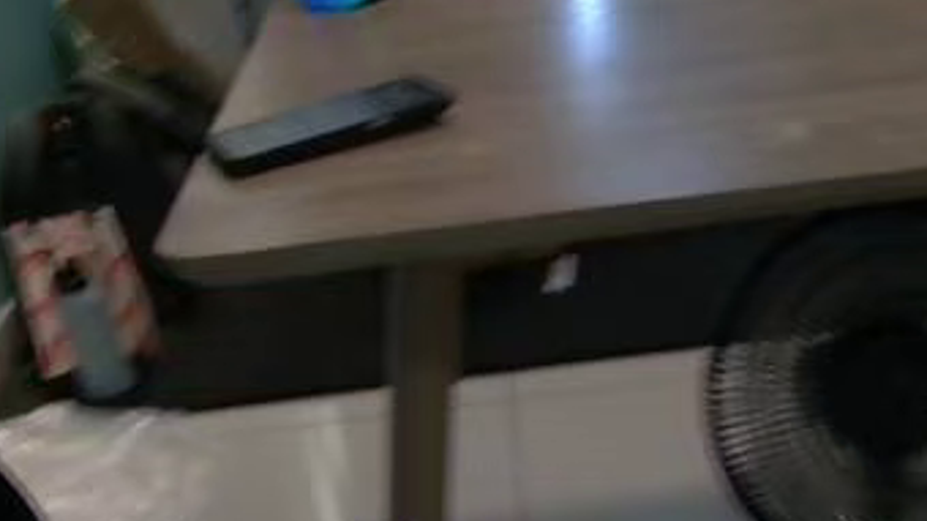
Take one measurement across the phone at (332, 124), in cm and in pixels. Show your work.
True size ≈ 14.7 cm
Edges: (213, 158), (449, 92)
Apparent size = √((449 − 213)² + (158 − 92)²) = 245 px
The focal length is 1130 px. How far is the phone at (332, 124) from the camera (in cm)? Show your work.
Depth = focal length × true size ÷ apparent size = 1130 × 14.7 ÷ 245 = 67.8 cm
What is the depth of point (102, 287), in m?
1.719
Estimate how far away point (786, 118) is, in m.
0.623
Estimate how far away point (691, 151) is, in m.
0.599
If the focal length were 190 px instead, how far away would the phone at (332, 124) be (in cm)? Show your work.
Depth = focal length × true size ÷ apparent size = 190 × 14.7 ÷ 245 = 11.4 cm
